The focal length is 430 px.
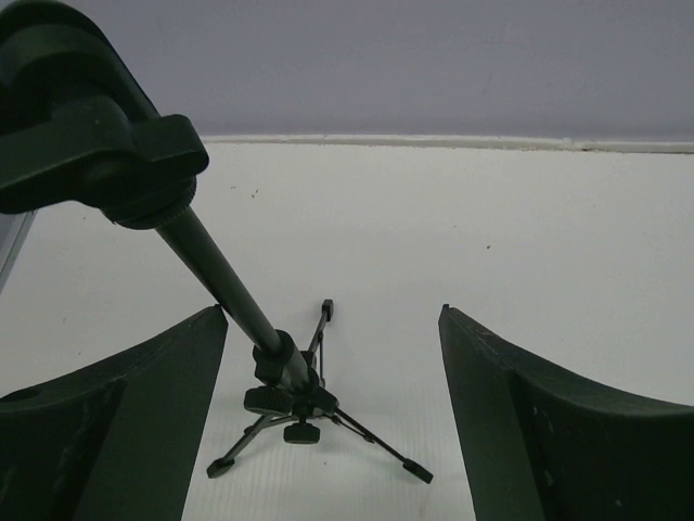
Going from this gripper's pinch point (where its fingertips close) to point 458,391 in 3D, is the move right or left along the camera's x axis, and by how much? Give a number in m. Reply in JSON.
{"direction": "right", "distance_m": 0.039}

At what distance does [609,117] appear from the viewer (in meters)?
0.454

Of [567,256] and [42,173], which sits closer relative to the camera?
[42,173]

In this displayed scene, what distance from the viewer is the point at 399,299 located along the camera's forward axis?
1.271 ft

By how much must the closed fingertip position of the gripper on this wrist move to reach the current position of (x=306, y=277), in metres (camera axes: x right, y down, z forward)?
(-0.034, -0.008, 0.250)

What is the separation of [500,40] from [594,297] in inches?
9.82

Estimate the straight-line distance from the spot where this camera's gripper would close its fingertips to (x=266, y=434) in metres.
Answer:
0.228

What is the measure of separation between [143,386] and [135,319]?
328 mm

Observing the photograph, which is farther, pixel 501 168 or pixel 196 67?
pixel 501 168

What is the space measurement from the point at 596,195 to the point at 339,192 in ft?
0.875

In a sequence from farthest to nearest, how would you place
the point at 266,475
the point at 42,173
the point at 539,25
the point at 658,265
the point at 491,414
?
1. the point at 658,265
2. the point at 539,25
3. the point at 266,475
4. the point at 491,414
5. the point at 42,173

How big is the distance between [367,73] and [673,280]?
0.352m

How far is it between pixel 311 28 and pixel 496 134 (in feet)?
0.766

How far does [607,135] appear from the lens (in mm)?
475

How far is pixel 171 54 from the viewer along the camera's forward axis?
0.406 metres

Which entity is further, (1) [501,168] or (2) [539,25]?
(1) [501,168]

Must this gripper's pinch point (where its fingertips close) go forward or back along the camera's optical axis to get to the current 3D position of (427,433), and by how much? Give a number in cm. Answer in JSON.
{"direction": "forward", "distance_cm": 18.6}

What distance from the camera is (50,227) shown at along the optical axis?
0.429m

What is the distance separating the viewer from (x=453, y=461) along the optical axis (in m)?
0.325

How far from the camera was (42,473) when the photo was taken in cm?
6.2

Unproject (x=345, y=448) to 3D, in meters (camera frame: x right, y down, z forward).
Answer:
(-0.003, 0.143, 0.331)

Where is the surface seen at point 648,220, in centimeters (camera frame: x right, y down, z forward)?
(30.1, -4.5, 42.2)

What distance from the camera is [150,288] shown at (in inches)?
15.62

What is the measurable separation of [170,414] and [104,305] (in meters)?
0.336

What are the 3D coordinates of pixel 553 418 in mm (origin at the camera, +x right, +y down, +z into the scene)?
(34, 25, 69)

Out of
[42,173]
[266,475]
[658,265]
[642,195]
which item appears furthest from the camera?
[642,195]

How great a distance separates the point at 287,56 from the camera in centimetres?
40.4
